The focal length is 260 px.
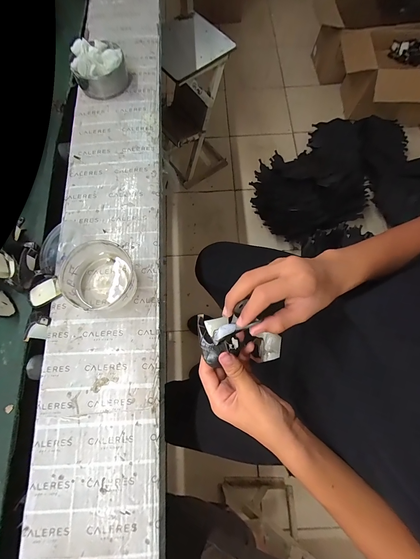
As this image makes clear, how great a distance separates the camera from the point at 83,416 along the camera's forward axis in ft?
1.346

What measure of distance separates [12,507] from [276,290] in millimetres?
580

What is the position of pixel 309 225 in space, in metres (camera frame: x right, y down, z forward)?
(0.502, -0.276, 1.319)

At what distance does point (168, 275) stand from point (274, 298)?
1.140 meters

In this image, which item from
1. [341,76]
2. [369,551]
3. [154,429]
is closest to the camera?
[369,551]

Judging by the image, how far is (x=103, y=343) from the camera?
0.444 metres

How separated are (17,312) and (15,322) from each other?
0.72 inches

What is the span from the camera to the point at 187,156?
1.661m

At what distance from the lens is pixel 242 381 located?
0.971 feet

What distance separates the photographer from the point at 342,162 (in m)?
1.440

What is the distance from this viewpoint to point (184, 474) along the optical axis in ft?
3.547

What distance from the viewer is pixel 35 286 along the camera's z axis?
0.487 metres

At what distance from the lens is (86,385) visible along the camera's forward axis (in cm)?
42.4

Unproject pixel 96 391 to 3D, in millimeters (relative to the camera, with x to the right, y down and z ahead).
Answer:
(-185, 184, 421)

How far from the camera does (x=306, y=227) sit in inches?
51.97

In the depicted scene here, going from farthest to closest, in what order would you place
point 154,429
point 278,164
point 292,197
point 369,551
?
point 278,164, point 292,197, point 154,429, point 369,551

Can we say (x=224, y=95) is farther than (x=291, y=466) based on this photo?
Yes

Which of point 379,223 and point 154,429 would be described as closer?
point 154,429

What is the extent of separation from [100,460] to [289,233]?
122.4 centimetres

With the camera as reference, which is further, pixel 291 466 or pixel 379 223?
pixel 379 223

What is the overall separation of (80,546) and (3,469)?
0.170 m

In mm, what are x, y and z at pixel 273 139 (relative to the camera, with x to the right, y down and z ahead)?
(393, -867, 1609)

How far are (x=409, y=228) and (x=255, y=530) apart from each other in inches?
38.25
